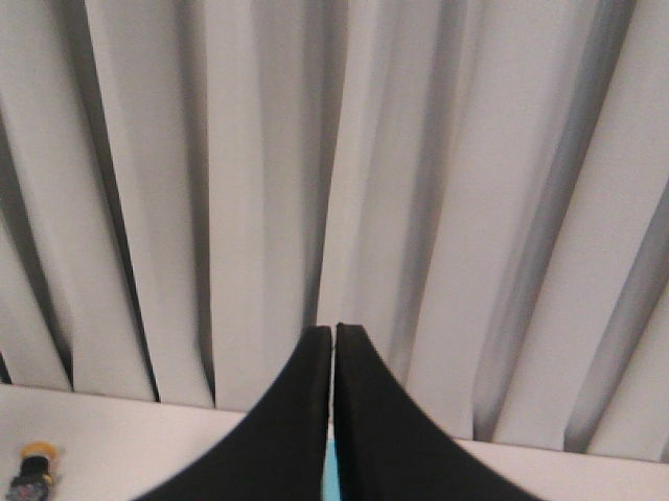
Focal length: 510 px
Input: What depth would a depth sensor at the camera report for point (557, 346) (centimeters)?
Output: 56.7 centimeters
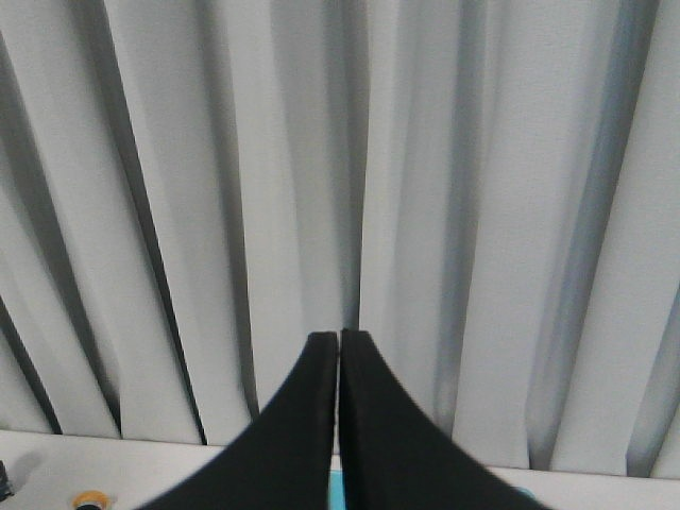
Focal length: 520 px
Input: What depth would a depth sensor at the camera report for point (190, 222) (centimeters)?
Output: 53.4 centimeters
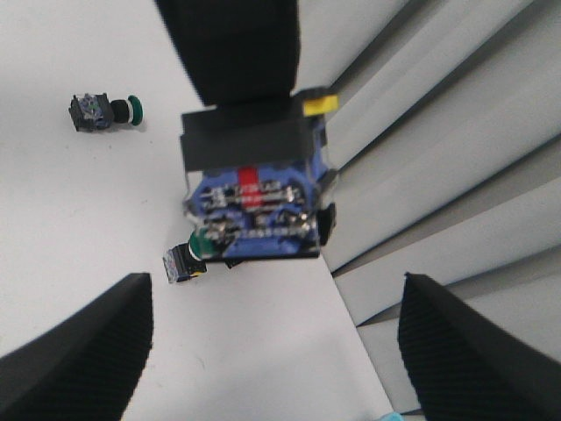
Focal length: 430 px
Input: What depth would a depth sensor at the camera report for point (353, 326) (centimeters)?
Output: 64.2 centimeters
